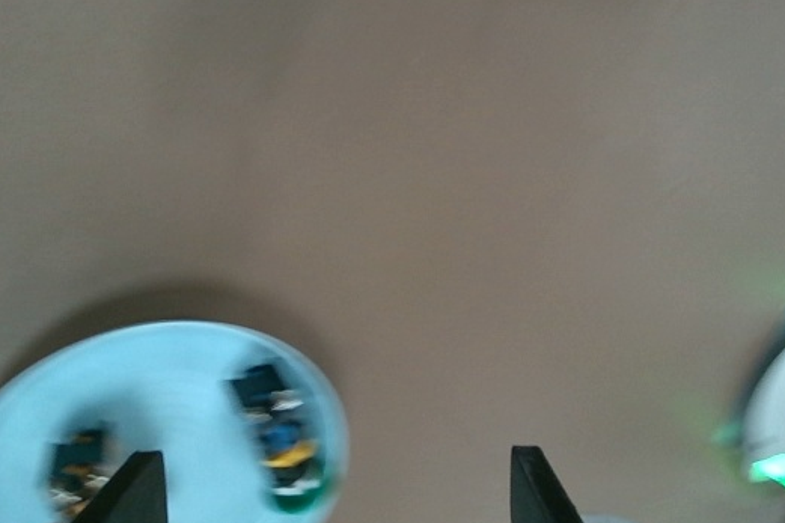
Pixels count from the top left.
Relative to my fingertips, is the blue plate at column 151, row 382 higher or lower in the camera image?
higher

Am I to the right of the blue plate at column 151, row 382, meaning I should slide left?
yes

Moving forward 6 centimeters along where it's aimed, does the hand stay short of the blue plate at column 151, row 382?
yes

